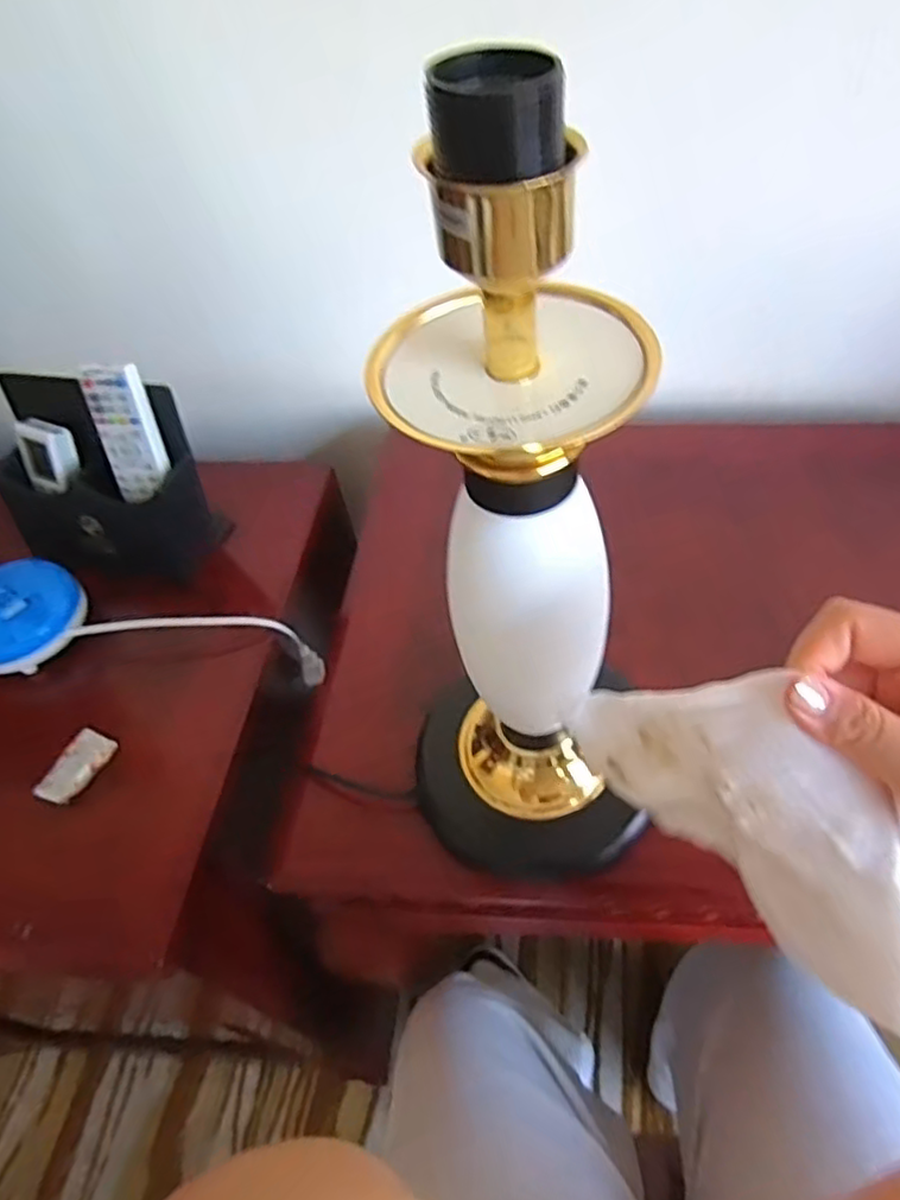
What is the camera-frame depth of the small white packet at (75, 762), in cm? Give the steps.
Edge pixels: (105, 735), (45, 802)
Real size across the view ~ 6.9 cm
Size in pixels = sqrt((105 - 45)**2 + (802 - 735)**2) = 90 px
Focal length ~ 720 px
Distance = focal length * real size / size in pixels = 720 * 6.9 / 90 = 55.2 cm
